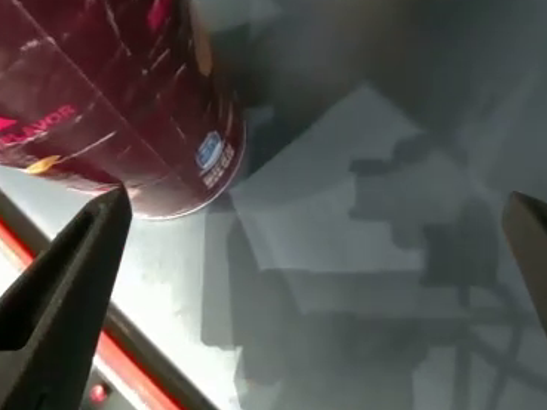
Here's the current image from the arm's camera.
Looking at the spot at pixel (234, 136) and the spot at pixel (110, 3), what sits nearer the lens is the spot at pixel (110, 3).
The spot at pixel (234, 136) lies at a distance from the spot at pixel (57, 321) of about 0.106 meters.
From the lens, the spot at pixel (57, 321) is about 0.084 meters away.
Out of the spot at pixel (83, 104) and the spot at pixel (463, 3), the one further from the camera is the spot at pixel (463, 3).
